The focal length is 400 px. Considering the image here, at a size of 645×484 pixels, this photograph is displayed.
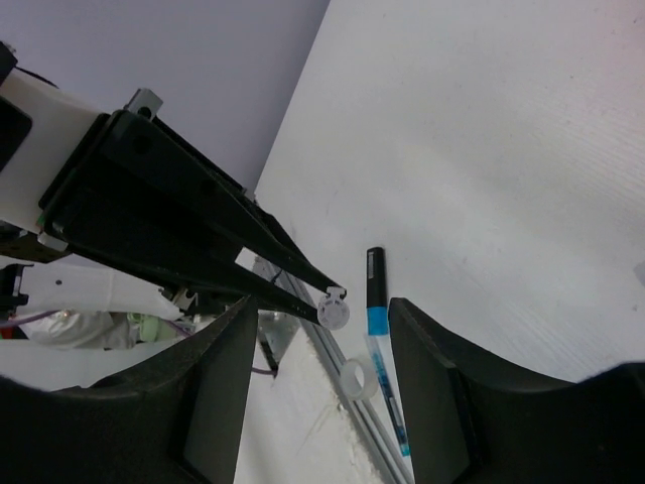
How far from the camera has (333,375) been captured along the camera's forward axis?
0.529m

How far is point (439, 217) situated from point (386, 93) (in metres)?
0.202

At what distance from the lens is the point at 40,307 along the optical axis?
46.1 centimetres

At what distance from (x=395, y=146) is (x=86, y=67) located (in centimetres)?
51.5

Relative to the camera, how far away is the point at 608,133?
296mm

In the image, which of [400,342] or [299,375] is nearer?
[400,342]

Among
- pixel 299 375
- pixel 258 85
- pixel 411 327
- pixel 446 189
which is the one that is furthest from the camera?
pixel 258 85

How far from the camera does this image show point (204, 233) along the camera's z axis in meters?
0.186

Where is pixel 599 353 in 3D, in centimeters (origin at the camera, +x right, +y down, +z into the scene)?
(19.6, 7.8, 28.3)

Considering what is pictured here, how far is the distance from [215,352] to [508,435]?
0.216ft

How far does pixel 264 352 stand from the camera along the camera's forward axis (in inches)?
26.56

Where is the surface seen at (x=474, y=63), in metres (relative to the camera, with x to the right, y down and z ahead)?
(0.152, -0.188, 0.407)

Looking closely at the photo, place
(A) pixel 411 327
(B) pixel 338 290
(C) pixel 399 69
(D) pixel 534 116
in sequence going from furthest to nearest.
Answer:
(C) pixel 399 69
(D) pixel 534 116
(B) pixel 338 290
(A) pixel 411 327

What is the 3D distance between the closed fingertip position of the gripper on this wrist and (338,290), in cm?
4.0

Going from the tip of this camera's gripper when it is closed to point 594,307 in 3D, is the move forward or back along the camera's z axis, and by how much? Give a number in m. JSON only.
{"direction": "forward", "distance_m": 0.141}

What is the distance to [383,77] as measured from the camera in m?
0.528

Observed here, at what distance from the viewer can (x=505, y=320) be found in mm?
344

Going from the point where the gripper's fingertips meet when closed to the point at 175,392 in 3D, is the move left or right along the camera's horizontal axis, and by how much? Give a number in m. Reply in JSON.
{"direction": "left", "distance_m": 0.025}

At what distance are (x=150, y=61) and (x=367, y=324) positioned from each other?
21.91 inches

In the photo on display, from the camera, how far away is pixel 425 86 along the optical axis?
1.513 feet

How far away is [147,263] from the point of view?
0.562ft

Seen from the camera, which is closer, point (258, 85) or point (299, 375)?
point (299, 375)

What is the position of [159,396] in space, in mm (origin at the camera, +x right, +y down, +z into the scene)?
(-27, 25, 64)

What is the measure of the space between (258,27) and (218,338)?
0.721 meters

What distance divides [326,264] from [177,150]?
16.64 inches

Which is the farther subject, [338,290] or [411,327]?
[338,290]

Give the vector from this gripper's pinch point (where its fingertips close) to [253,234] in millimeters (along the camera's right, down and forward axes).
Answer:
(-32, -28, 35)
